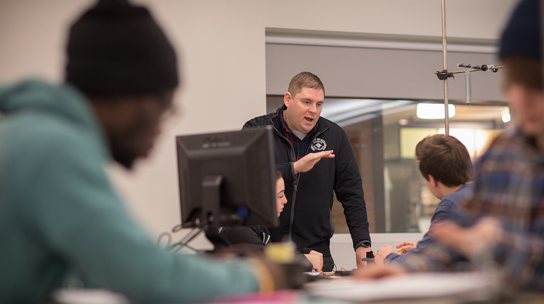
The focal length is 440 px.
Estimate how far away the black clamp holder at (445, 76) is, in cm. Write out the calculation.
Endpoints: (435, 74), (453, 74)
Actual span ≈ 10.1 cm
Span in pixels = 453 − 435 = 18 px
Distance = focal length × actual span / span in pixels = 440 × 10.1 / 18 = 246.9 cm
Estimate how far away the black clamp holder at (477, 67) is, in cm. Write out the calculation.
Endpoints: (457, 64), (498, 69)
Actual span ≈ 22.6 cm
Span in pixels = √((498 − 457)² + (69 − 64)²) = 41 px
Distance = focal length × actual span / span in pixels = 440 × 22.6 / 41 = 242.5 cm
